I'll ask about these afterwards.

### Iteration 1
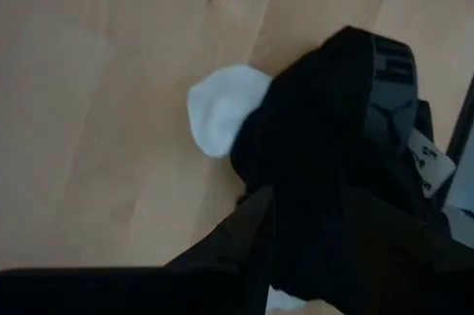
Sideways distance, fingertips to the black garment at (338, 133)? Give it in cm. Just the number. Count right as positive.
2.2

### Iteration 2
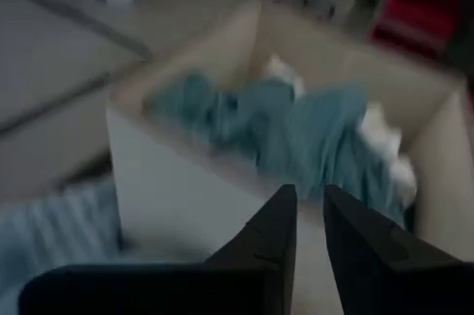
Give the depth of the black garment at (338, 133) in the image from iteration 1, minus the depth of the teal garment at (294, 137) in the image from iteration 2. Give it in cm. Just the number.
-11.2
